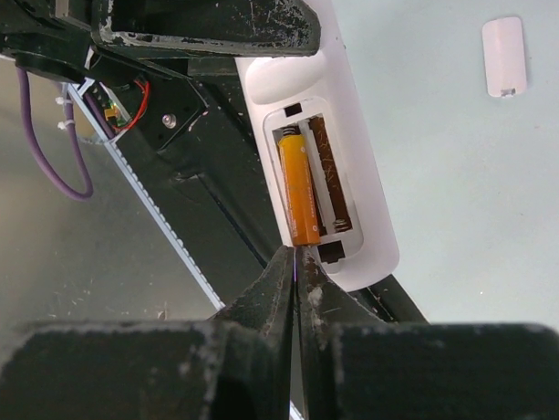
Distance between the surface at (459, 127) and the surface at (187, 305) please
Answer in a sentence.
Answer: The Euclidean distance from the surface at (459, 127) to the surface at (187, 305) measures 304 millimeters.
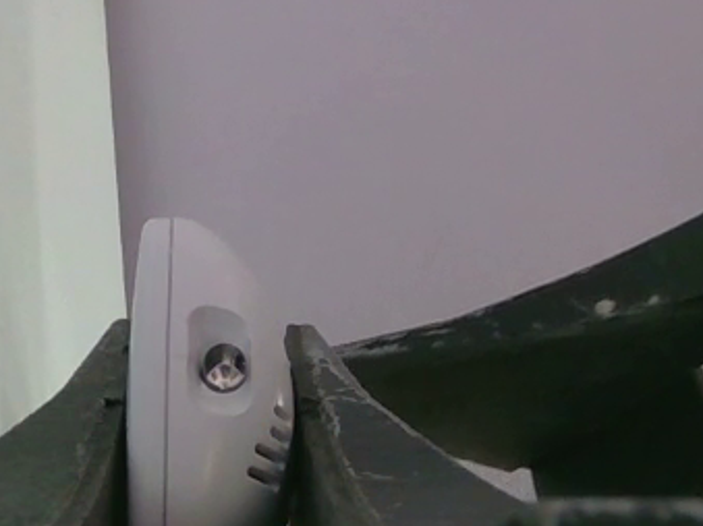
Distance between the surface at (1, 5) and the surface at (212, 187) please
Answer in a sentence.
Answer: The Euclidean distance from the surface at (1, 5) to the surface at (212, 187) measures 319 millimeters.
